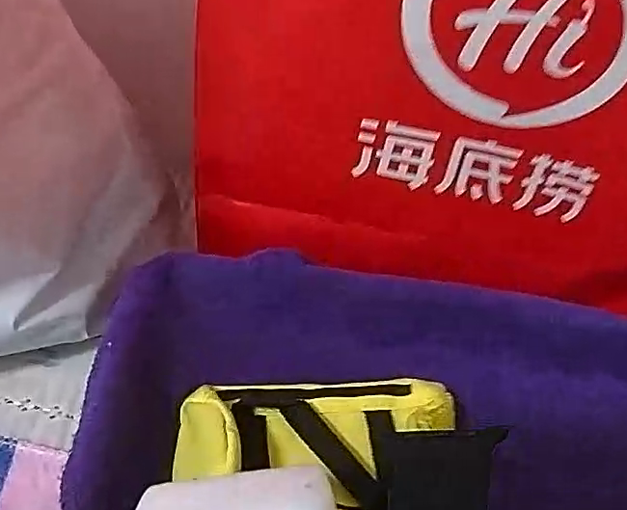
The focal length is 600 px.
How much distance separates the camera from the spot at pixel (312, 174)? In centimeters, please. 24.0 cm.
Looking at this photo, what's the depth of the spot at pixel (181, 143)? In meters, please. 0.272 m.
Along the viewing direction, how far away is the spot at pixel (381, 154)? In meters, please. 0.228 m.
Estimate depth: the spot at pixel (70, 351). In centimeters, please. 25.0 cm.
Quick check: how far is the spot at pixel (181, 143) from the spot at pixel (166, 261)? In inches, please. 2.5 in.
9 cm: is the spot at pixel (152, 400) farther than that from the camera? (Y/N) Y.
